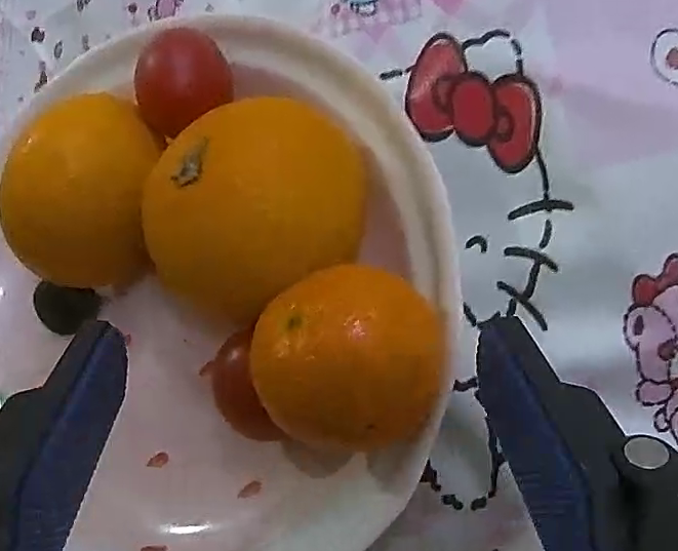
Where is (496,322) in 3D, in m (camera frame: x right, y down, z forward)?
(0.030, 0.009, 0.118)

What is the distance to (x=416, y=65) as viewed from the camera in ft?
0.579

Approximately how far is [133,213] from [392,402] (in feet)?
0.306

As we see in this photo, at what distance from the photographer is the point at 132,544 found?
0.182 m

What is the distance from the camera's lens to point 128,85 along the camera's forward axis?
0.682ft

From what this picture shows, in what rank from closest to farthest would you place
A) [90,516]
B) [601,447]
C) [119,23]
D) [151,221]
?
1. [601,447]
2. [151,221]
3. [90,516]
4. [119,23]

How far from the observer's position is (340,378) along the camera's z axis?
5.09 inches

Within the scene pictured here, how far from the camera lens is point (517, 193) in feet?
0.522

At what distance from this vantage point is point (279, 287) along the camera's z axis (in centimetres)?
15.3

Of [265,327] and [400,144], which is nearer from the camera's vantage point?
[265,327]

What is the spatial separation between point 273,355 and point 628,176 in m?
0.095

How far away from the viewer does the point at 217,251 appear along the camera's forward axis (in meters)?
0.150

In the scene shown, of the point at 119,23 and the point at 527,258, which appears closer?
the point at 527,258

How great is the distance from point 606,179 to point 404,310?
63 mm

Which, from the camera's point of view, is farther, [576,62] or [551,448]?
[576,62]

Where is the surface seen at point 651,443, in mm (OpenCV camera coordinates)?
(45, 26, 83)

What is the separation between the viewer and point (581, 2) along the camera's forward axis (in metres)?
0.156

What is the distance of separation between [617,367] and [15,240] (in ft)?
0.575

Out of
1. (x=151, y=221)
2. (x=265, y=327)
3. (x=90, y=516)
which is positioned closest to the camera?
(x=265, y=327)

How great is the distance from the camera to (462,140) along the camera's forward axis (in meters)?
0.168

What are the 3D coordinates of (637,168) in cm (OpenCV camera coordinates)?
(7.5, -2.4, 14.4)

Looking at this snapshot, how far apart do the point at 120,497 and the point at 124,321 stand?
61 millimetres

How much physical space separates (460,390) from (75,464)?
3.78 inches
